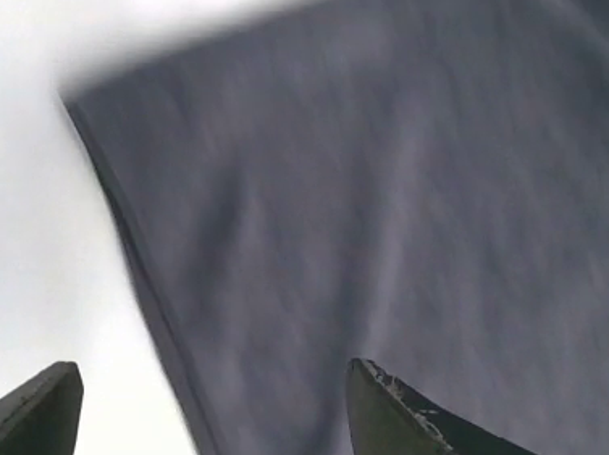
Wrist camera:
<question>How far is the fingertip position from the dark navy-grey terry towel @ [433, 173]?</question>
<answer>Approximately 20.2 centimeters.</answer>
